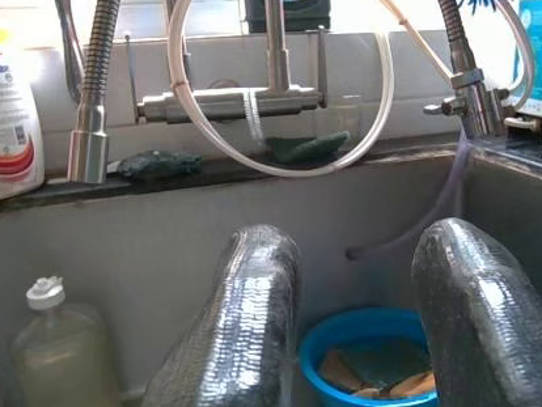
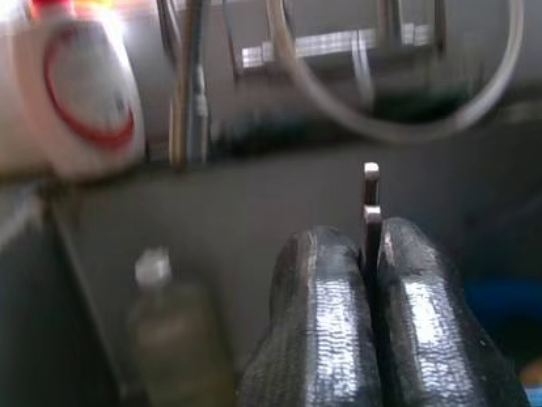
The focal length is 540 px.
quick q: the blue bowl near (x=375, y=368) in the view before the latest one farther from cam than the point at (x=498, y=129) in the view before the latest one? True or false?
True
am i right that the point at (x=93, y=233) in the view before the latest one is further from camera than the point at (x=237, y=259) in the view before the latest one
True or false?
True
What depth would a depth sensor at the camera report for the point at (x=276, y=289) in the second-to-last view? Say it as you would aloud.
Seven centimetres
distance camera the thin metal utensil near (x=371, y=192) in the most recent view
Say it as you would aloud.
Nine centimetres
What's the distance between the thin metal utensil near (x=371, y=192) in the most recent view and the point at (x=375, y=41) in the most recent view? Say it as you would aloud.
Forty centimetres
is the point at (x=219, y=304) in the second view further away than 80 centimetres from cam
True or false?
False
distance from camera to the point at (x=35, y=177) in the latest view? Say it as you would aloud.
Fifty centimetres
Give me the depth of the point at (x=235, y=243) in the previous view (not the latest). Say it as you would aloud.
Nine centimetres
